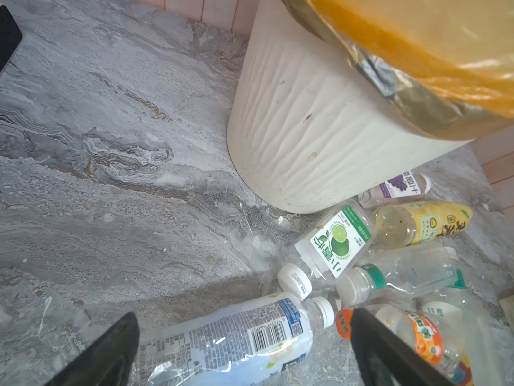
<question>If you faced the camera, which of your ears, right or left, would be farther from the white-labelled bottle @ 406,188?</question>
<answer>Right.</answer>
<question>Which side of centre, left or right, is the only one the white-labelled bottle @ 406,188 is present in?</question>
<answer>Right.</answer>
